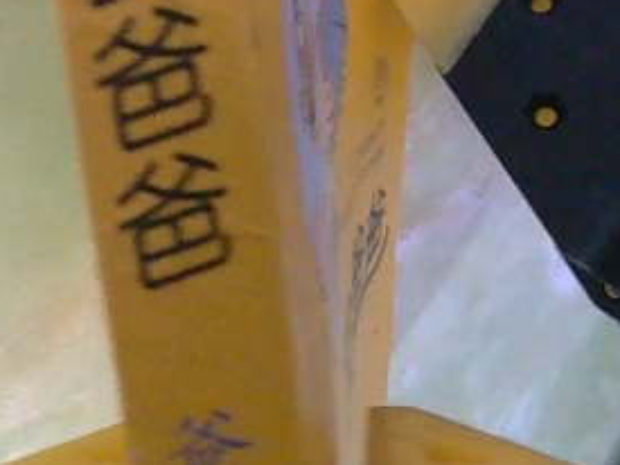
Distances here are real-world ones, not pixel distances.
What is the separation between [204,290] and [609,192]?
0.09 meters

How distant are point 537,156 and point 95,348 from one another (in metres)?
0.09

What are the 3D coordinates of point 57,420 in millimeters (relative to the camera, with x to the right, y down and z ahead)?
(-46, 34, 166)

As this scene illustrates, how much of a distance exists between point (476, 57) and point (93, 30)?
0.10 m

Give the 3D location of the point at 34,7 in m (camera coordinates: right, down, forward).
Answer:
(-0.044, -0.036, 0.137)

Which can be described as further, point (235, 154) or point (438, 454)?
point (438, 454)

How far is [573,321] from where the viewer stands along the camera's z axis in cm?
27.6

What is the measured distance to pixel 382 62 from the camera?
162 mm

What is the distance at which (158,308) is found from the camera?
0.163ft

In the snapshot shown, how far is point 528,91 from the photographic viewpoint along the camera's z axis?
13.1cm

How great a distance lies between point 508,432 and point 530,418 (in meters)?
0.01

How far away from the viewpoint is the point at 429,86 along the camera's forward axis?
20.1 cm

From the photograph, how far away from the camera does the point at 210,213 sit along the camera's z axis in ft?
0.16

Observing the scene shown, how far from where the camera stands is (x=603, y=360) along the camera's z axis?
0.29 m

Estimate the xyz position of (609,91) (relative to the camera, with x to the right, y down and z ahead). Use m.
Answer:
(0.043, -0.020, 0.127)

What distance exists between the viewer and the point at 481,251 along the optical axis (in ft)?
0.77

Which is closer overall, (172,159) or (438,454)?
(172,159)

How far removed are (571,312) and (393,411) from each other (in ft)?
0.64

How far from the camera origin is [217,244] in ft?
0.16

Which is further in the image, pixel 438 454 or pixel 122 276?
pixel 438 454
